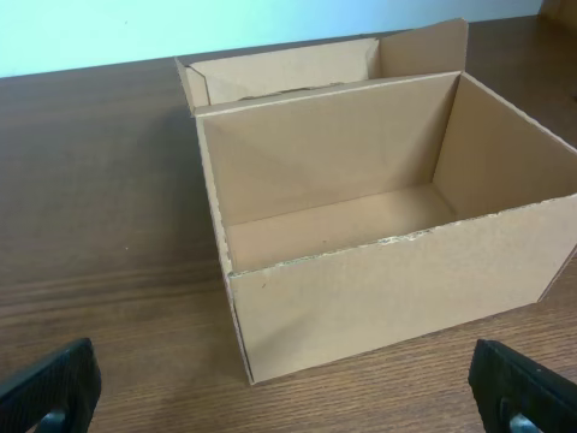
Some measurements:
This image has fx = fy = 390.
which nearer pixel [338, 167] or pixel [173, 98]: pixel [338, 167]
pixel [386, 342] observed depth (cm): 23.5
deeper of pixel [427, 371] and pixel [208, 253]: pixel [208, 253]
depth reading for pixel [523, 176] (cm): 23.7
